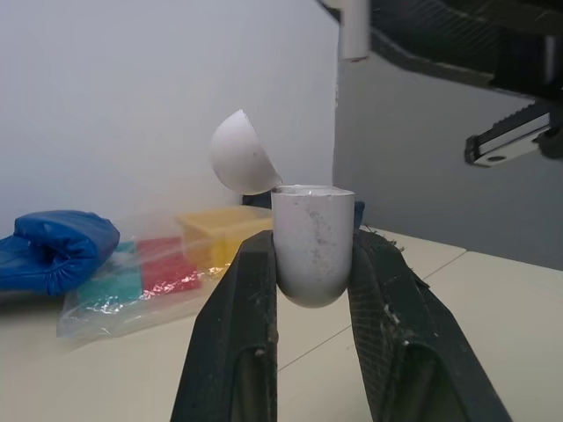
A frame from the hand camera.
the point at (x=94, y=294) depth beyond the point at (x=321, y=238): 31.8 cm
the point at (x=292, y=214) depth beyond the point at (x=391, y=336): 2.0 cm
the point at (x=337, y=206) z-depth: 8.0 cm
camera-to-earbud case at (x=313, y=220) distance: 7.9 cm
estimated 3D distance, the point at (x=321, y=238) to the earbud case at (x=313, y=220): 0.5 cm
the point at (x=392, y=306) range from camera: 6.4 cm
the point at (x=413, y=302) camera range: 6.5 cm
